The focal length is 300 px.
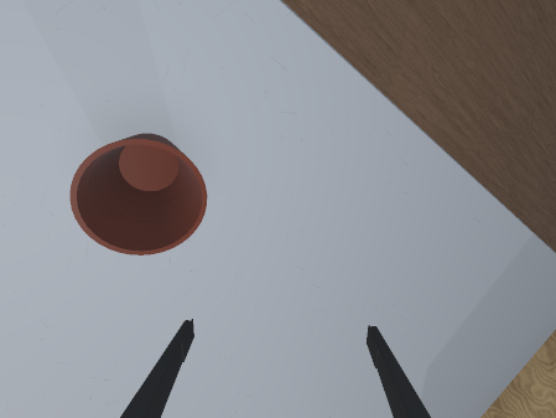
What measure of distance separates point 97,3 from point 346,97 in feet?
0.652

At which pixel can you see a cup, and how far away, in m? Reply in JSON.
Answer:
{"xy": [139, 195], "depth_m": 0.228}

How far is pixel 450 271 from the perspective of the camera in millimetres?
426

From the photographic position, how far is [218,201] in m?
0.266

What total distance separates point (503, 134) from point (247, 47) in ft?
5.870

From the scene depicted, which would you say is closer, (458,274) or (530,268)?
(458,274)

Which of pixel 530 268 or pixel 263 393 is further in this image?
pixel 530 268

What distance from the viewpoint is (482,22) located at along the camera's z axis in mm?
1222

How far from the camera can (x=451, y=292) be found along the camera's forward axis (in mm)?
448

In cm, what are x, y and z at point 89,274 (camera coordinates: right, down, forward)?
(-16.0, 5.5, 25.4)

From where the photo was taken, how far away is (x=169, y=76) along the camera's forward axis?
0.214m

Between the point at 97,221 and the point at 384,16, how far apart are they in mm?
1259

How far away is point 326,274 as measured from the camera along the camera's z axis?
34.7cm

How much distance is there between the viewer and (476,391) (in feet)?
2.028

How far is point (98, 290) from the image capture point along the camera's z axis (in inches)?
10.31

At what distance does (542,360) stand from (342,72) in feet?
2.509

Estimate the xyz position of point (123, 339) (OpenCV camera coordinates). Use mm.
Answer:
(-149, 125, 290)
